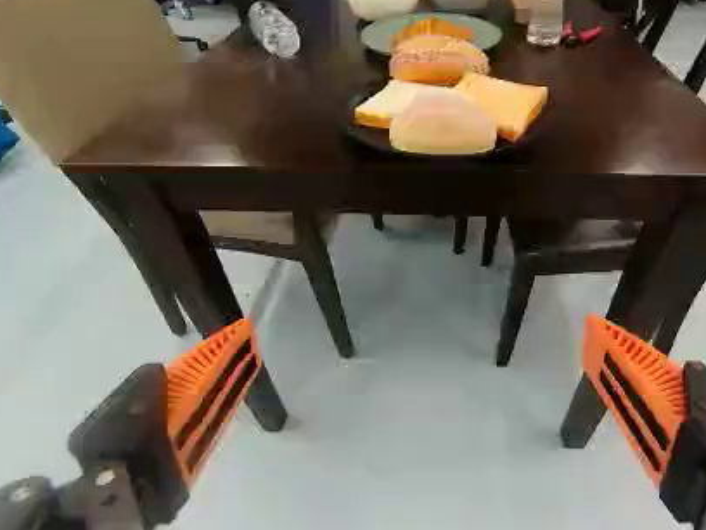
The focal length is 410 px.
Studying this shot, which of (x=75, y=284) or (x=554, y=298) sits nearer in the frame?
(x=554, y=298)

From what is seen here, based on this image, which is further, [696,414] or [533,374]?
[533,374]

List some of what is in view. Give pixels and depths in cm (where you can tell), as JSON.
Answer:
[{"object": "wooden table", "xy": [267, 132], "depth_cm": 53.0}, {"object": "croissant", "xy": [435, 30]}, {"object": "green plate", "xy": [390, 32], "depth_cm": 75.9}]

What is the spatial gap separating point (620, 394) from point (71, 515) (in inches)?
6.63

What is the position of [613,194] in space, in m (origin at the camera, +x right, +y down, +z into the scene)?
(0.295, -0.079, 0.429)

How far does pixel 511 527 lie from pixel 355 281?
30.12 inches

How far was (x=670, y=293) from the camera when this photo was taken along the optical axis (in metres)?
0.540

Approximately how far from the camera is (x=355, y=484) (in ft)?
3.033

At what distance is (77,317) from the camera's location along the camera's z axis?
4.333 feet

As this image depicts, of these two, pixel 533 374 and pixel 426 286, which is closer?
pixel 533 374

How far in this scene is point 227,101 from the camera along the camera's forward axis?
0.604m

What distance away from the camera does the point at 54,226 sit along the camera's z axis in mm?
1672

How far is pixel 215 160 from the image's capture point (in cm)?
49.4

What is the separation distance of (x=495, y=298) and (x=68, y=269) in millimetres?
1353

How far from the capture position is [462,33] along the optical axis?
70.2 centimetres

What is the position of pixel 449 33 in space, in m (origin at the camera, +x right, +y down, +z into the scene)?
(0.169, -0.403, 0.695)

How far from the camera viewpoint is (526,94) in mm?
475

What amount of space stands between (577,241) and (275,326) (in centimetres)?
84.4
